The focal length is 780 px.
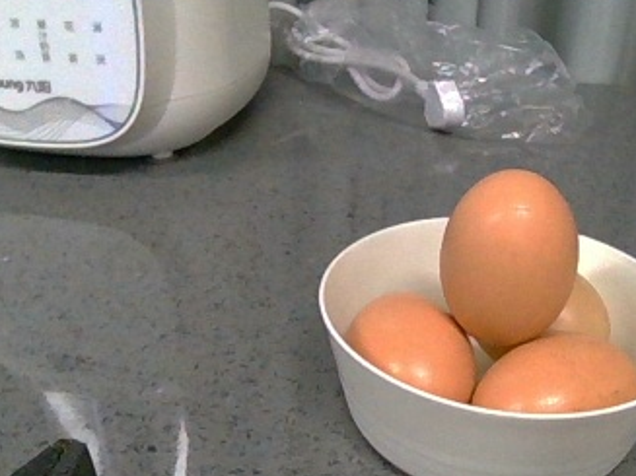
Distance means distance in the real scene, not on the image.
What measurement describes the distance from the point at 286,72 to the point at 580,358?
1.563ft

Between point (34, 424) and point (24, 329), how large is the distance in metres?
0.064

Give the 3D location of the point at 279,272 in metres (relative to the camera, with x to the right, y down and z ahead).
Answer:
(-0.018, 0.017, 0.360)

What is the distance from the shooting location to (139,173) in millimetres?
464

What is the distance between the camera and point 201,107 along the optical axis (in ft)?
1.498

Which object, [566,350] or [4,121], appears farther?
[4,121]

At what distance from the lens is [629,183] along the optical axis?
1.529 feet

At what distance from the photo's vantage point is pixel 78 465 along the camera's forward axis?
0.310ft

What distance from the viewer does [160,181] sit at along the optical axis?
1.493 ft

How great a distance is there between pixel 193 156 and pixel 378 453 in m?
0.286

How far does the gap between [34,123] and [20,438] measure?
22.6cm

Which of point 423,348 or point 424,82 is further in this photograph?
point 424,82

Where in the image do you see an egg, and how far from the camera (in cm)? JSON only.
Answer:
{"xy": [510, 259], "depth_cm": 22.8}

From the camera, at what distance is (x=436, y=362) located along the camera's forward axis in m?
0.234

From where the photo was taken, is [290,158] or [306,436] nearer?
[306,436]

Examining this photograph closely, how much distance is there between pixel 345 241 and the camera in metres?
0.390

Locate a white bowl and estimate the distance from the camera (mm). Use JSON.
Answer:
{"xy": [524, 447], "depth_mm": 206}

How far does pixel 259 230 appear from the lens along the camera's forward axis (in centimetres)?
40.0

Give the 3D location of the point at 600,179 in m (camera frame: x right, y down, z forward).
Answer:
(0.172, -0.035, 0.472)
